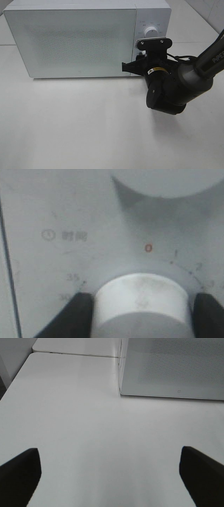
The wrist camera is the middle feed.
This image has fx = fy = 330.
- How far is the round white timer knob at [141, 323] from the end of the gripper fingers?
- About 14 mm straight-line.
